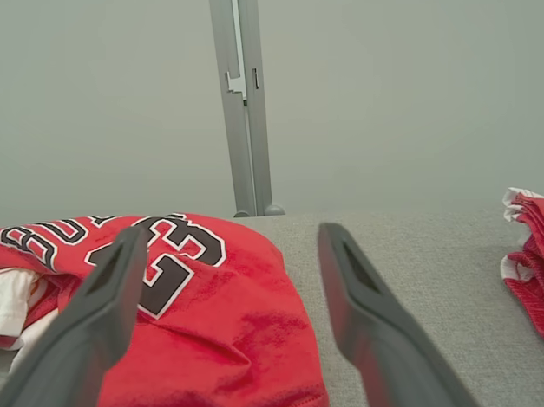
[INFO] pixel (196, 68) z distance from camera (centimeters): 65.9
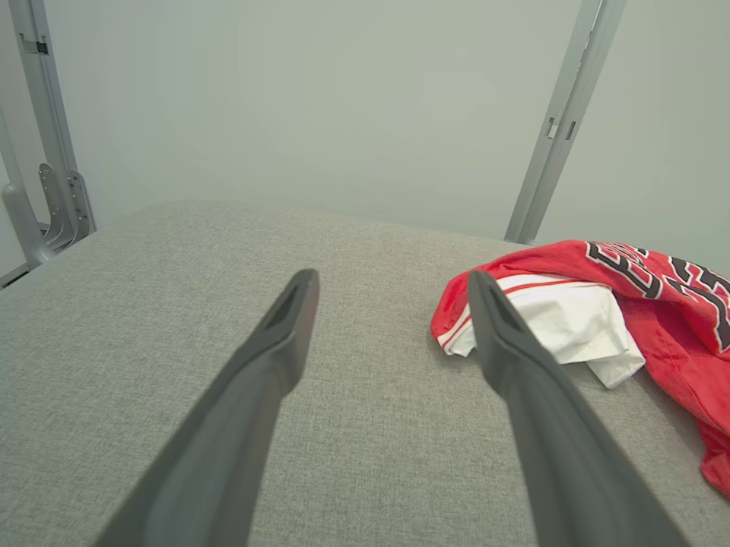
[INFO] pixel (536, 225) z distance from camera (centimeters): 71.5
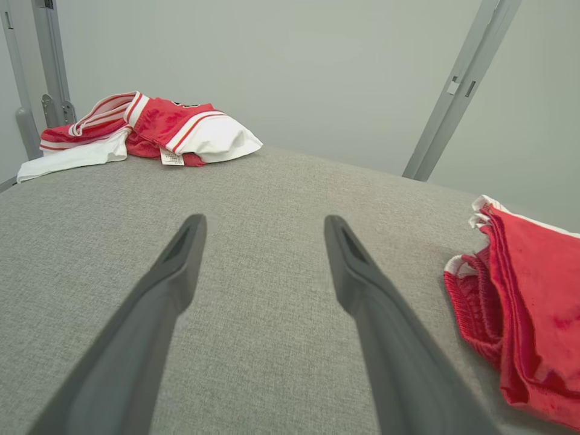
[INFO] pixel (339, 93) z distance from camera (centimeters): 64.2
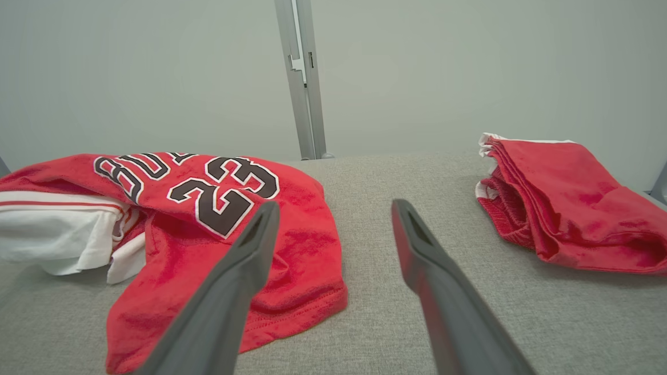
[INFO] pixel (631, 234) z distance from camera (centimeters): 21.3
